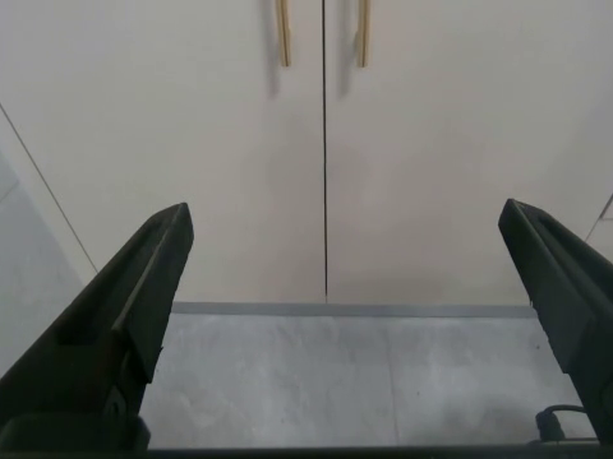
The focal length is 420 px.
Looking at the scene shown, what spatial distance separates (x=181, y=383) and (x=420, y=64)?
690 millimetres

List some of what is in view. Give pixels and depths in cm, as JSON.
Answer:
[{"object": "grey floor", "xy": [333, 370], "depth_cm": 80.2}]

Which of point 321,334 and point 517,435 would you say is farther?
point 321,334

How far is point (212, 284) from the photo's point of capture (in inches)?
29.89

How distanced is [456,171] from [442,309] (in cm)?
39.5

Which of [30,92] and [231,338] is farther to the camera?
[231,338]

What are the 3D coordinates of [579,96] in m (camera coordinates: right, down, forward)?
(0.320, -0.157, 0.482)

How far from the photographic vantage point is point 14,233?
60.8cm

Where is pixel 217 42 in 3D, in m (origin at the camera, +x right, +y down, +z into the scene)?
(-0.097, -0.204, 0.458)

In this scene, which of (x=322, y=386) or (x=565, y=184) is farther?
(x=322, y=386)

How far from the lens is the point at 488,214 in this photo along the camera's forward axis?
611 mm

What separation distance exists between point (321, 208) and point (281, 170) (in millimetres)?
86

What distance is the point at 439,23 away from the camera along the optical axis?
43.4 cm

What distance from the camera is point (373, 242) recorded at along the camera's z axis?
0.659 metres

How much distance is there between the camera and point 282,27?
433 millimetres

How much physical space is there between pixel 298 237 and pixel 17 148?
0.408 metres

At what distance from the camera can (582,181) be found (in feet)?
1.856

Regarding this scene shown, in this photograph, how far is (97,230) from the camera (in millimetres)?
679
